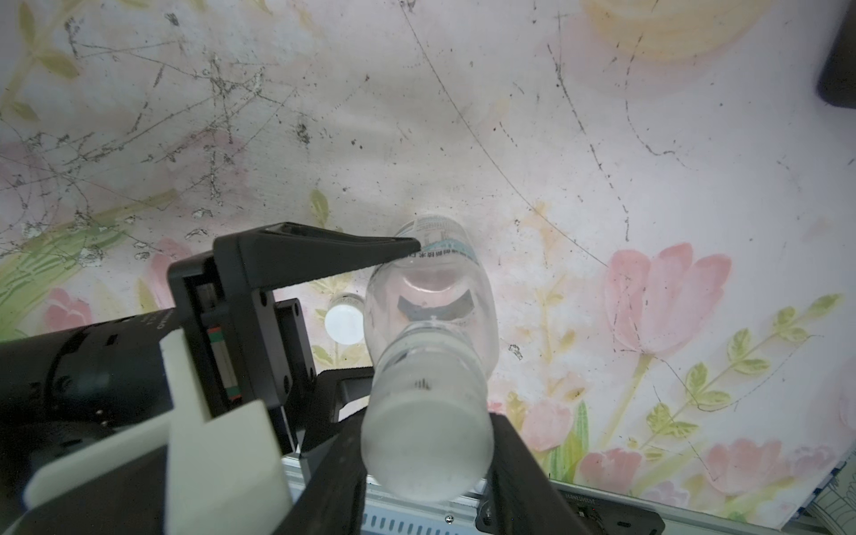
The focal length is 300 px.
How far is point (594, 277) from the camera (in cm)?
25.8
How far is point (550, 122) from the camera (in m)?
0.223
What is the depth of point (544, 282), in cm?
26.1
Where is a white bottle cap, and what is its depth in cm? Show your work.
Pixel: (343, 320)
Endpoints: (344, 293), (344, 344)
Size in pixels = 344 - 293 = 51 px
Actual size ~ 4.4 cm
Distance from the camera = focal length * actual size / size in pixels = 300 * 4.4 / 51 = 25.9 cm
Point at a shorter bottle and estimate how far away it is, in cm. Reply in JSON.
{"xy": [447, 415], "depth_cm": 8.1}
